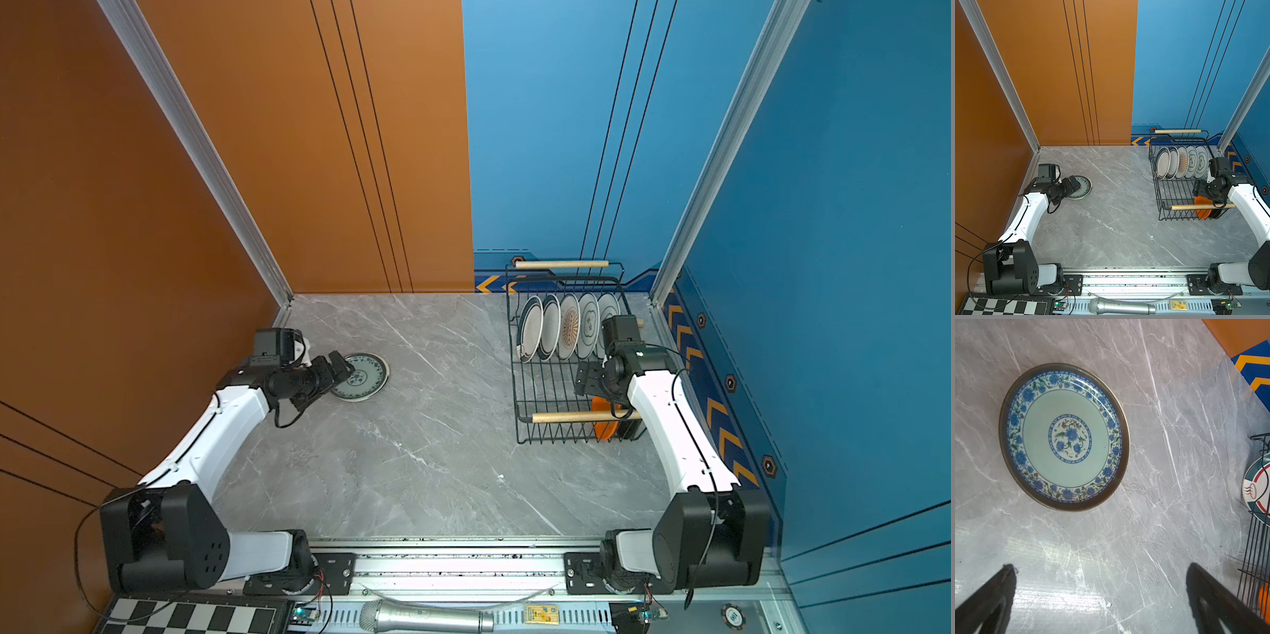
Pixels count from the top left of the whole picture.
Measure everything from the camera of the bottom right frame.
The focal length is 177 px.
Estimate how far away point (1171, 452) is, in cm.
31.1
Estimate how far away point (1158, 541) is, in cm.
29.8
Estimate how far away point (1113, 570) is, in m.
0.26
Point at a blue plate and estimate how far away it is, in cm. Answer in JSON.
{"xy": [1063, 436], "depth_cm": 20.5}
